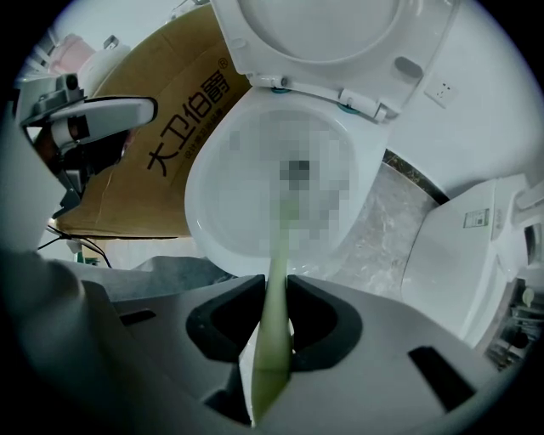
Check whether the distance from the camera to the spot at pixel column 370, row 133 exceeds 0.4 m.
no
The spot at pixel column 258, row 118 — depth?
0.293 m
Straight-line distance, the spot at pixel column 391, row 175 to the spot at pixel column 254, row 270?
0.787 m
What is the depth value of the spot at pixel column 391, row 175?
0.526 m
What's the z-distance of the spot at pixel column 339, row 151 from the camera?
0.266 m
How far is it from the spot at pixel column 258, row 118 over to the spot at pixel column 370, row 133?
0.268 m
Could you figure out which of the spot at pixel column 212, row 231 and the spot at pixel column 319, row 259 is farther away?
the spot at pixel column 212, row 231
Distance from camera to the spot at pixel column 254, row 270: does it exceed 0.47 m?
no
